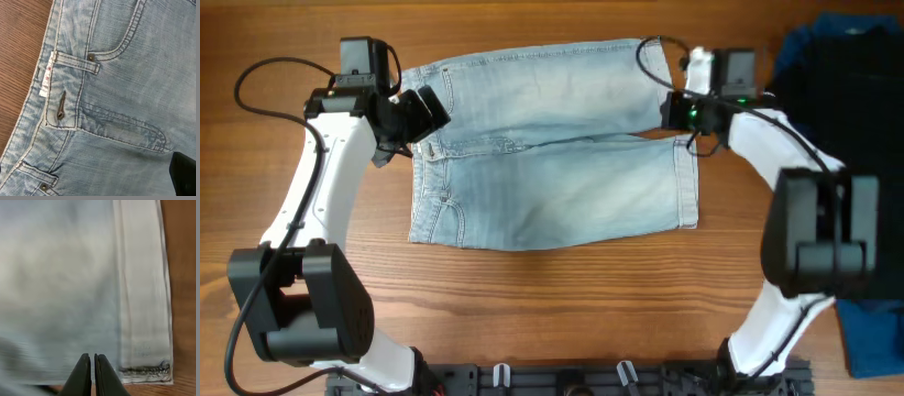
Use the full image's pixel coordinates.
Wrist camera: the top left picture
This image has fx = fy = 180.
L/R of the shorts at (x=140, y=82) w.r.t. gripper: Right
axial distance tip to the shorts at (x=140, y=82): 14.3 centimetres
